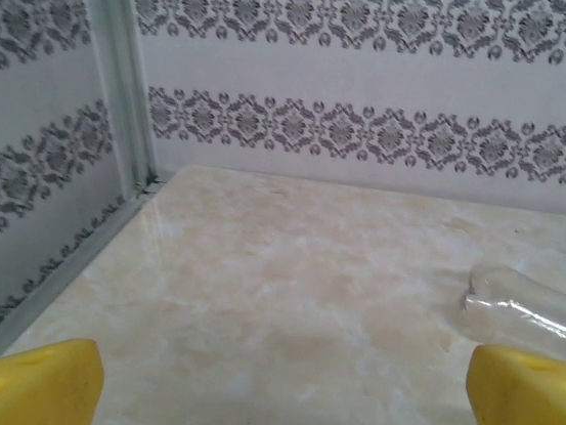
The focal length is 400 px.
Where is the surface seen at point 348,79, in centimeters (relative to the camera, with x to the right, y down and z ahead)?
(7.6, -15.4, 46.6)

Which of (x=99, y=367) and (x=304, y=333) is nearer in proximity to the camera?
(x=99, y=367)

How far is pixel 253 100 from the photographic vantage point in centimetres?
50.2

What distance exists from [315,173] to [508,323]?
11.29 inches

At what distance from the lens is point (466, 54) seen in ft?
1.404

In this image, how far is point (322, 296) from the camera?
0.359 metres

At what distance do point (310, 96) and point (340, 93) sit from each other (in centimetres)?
3.6

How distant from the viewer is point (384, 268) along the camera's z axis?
39.3 centimetres

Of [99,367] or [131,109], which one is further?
[131,109]

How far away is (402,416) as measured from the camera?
0.879 ft

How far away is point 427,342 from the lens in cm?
32.0

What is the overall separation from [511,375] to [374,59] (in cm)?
42.7

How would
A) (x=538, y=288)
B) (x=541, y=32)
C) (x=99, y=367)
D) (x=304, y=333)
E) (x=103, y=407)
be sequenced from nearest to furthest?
(x=99, y=367) < (x=103, y=407) < (x=304, y=333) < (x=538, y=288) < (x=541, y=32)

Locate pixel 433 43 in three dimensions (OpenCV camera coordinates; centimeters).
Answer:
(16.1, -18.0, 42.9)

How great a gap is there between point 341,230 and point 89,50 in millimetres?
350

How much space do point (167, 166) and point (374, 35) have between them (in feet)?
1.063

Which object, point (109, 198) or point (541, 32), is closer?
point (541, 32)

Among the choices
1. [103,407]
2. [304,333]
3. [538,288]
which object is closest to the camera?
[103,407]

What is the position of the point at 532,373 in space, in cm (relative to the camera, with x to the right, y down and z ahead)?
(4.7, 3.0, 7.4)

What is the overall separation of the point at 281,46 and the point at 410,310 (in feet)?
1.042

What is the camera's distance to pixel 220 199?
493 millimetres

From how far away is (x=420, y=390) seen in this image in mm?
284

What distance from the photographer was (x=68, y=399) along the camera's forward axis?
80mm
